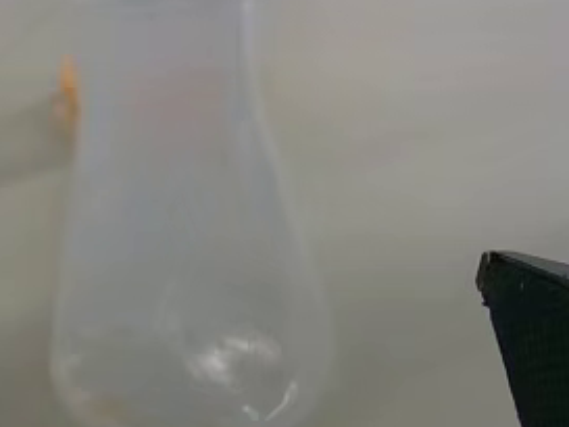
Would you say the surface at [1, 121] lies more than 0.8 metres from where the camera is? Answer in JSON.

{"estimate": false}

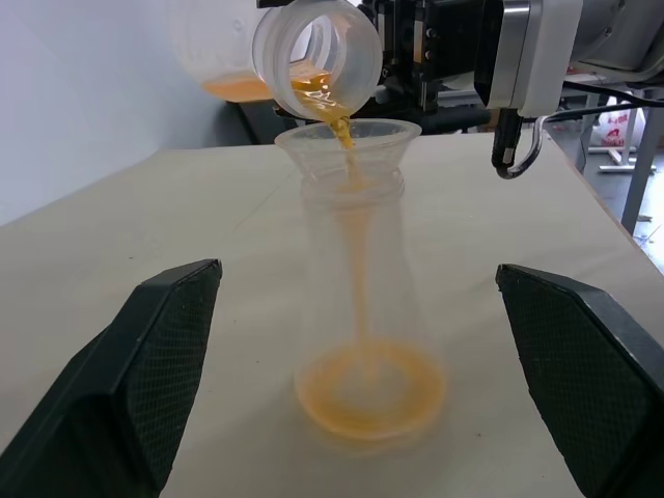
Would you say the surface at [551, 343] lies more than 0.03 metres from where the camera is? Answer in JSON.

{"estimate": true}

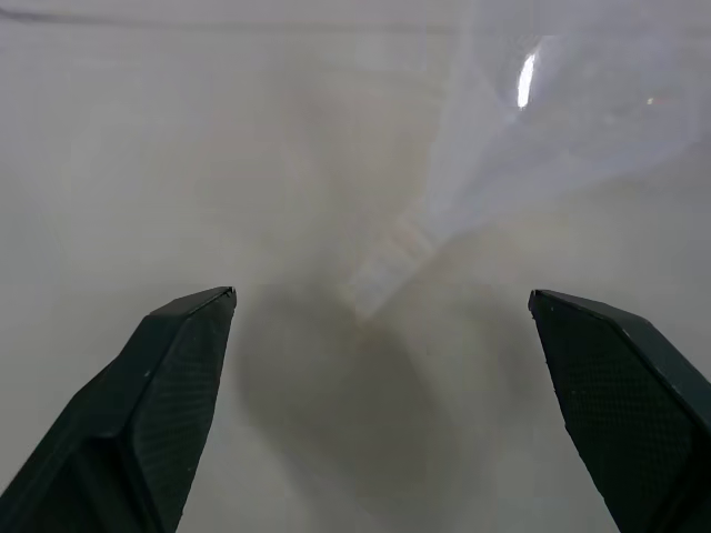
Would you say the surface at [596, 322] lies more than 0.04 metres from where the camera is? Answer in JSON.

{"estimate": true}

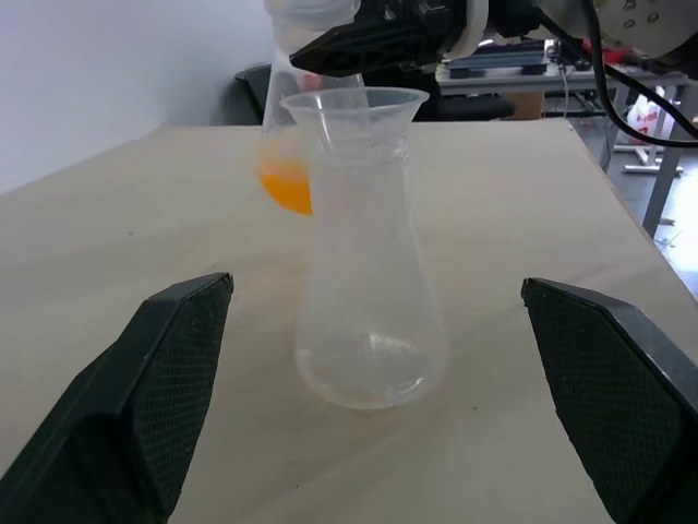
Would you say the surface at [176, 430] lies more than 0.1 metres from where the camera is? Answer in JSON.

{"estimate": false}

